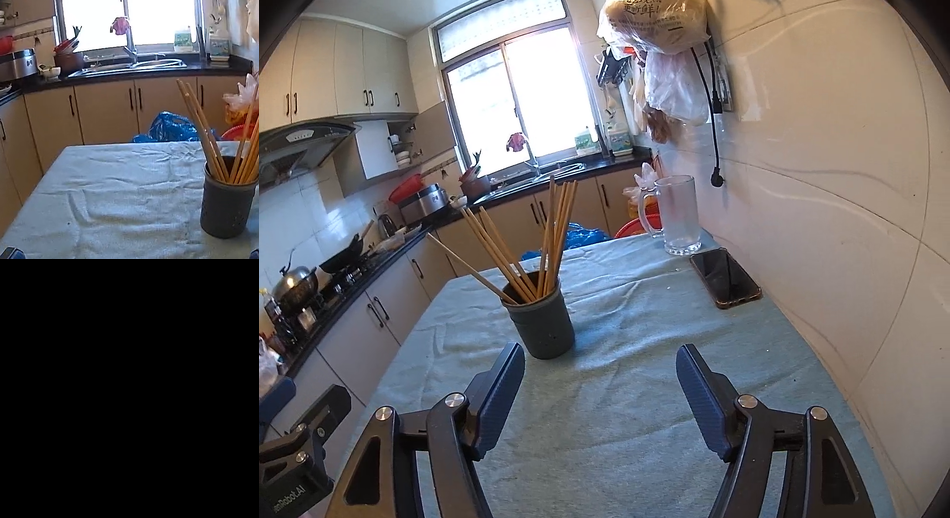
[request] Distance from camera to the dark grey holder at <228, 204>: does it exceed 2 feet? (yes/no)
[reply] No.
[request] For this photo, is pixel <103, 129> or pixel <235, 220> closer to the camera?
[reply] Pixel <235, 220>.
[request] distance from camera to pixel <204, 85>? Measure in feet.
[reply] 4.9 feet.
